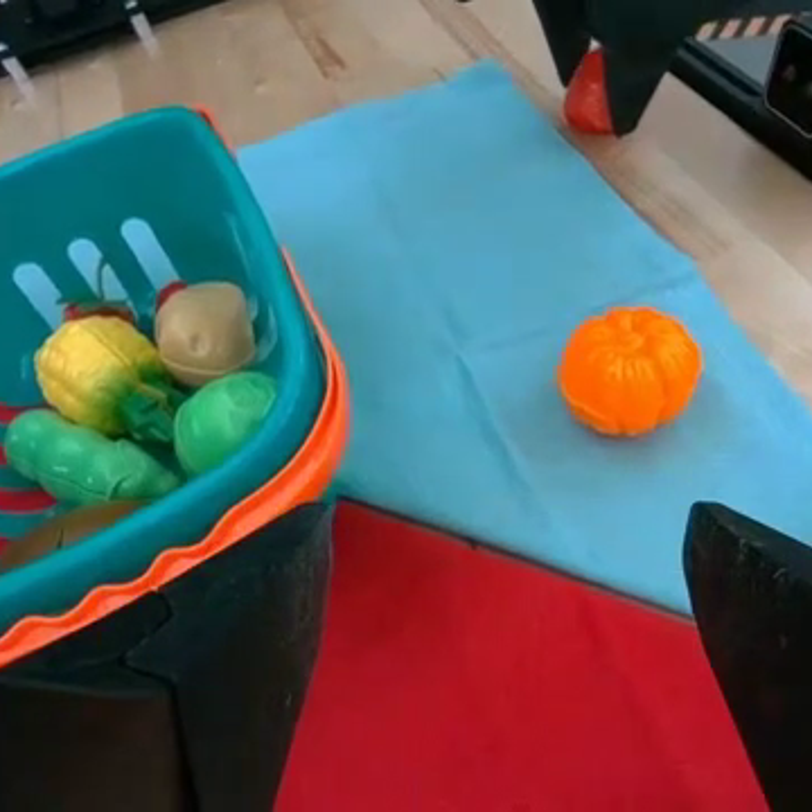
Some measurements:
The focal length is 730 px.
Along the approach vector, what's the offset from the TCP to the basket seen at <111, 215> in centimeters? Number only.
26.0
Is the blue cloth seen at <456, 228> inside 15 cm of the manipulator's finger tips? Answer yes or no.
No.
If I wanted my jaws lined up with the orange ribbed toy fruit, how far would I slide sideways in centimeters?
5.7 to the right
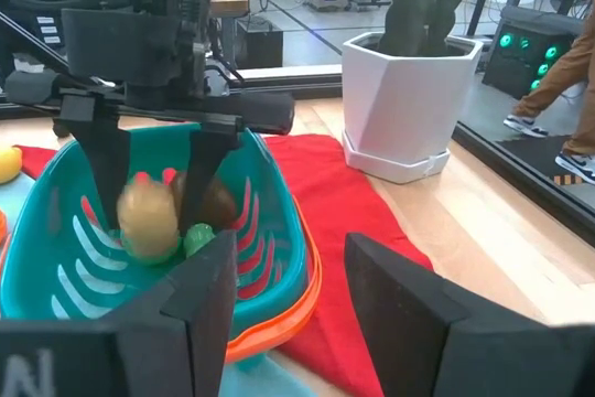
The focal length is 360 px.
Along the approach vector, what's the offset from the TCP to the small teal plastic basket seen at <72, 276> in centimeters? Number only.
12.5
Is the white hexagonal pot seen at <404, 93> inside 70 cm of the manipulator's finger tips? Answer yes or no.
Yes.
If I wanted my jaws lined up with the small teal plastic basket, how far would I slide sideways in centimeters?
14.3 to the left
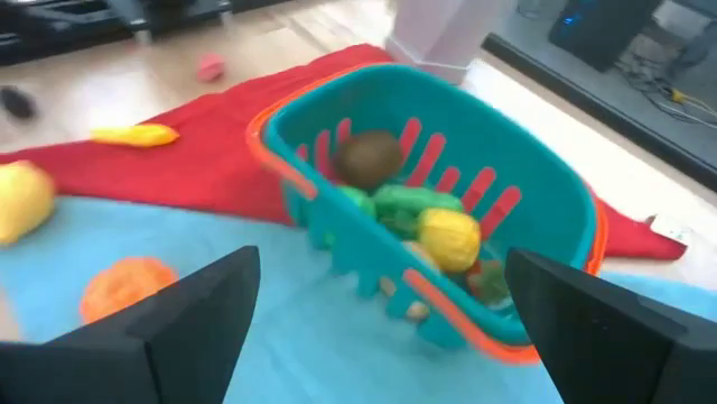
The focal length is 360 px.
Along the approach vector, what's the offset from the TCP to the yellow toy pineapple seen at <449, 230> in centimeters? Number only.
15.8
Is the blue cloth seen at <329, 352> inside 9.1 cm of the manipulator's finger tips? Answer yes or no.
No.
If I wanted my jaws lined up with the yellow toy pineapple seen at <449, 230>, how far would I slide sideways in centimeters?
5.9 to the right
